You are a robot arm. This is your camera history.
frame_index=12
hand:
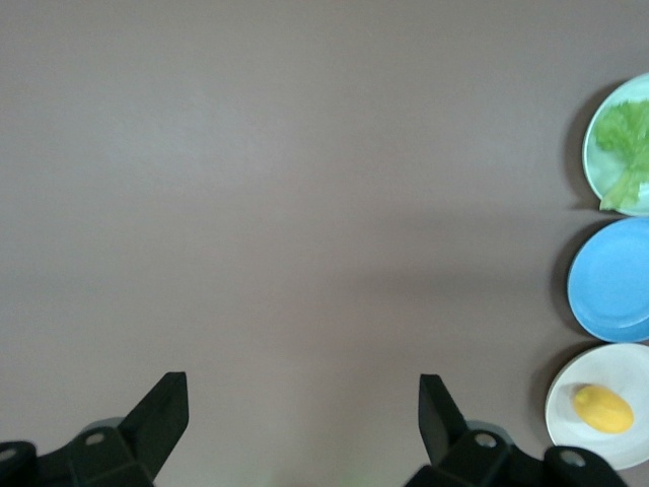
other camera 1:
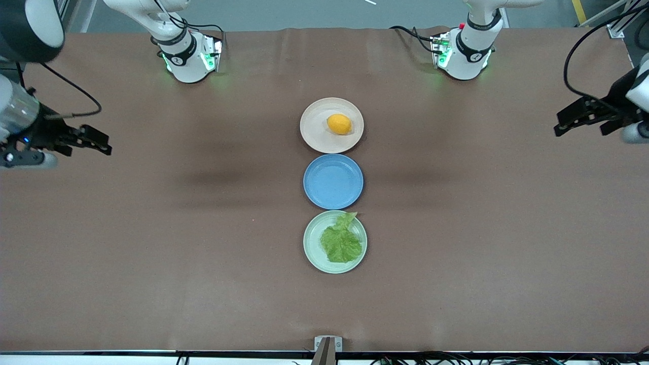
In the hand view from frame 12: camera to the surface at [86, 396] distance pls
64.8 cm
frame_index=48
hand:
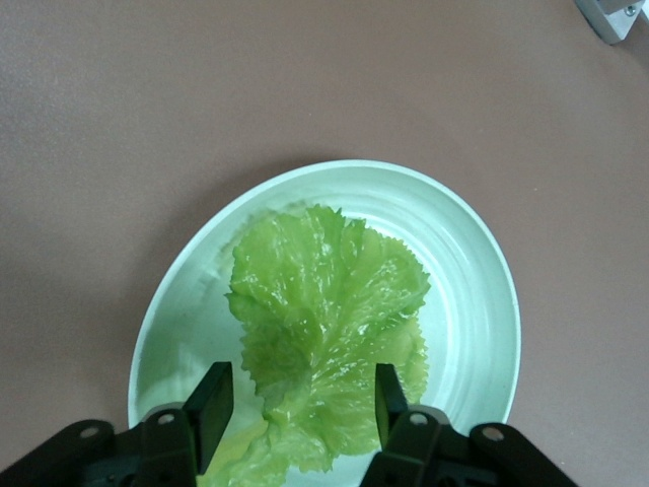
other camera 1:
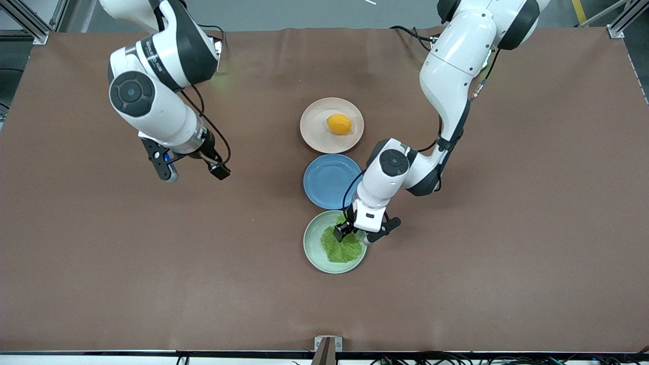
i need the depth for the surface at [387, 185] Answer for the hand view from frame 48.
19.5 cm
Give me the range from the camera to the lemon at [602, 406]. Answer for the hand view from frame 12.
60.6 cm
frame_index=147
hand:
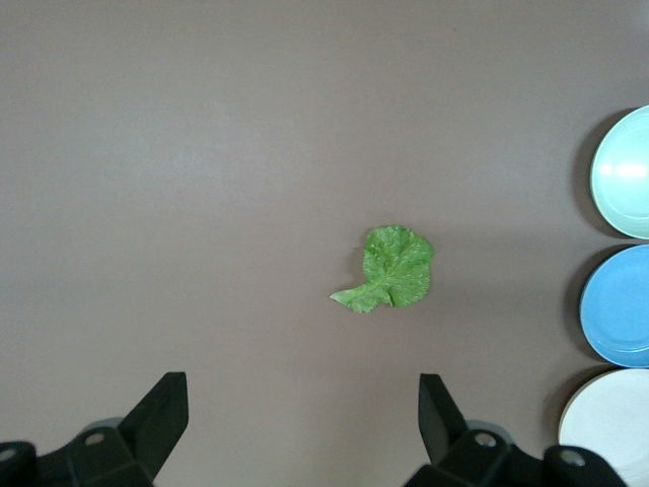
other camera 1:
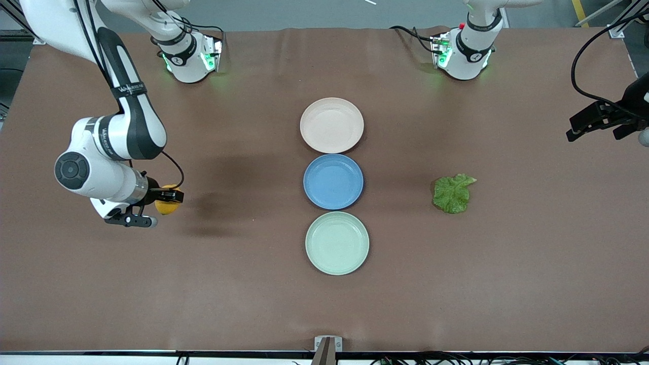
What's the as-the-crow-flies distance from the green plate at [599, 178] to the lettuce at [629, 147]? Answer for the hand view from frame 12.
5.4 cm
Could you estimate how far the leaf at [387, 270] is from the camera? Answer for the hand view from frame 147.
61.0 cm
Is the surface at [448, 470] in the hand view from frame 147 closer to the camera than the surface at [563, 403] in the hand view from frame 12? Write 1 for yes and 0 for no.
1
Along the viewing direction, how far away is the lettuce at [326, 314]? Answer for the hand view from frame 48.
16.3 cm
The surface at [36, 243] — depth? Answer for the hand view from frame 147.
61.1 cm
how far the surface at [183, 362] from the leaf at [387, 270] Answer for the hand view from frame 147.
36.3 cm
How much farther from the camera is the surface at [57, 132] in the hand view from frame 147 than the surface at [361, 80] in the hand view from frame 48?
38.2 cm
